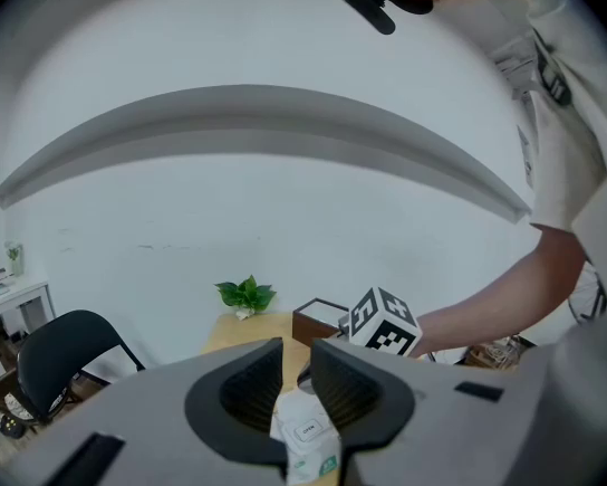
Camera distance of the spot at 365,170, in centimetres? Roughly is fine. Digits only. 65
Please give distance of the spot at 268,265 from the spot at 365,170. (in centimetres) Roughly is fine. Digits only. 54
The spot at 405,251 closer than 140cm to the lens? Yep.
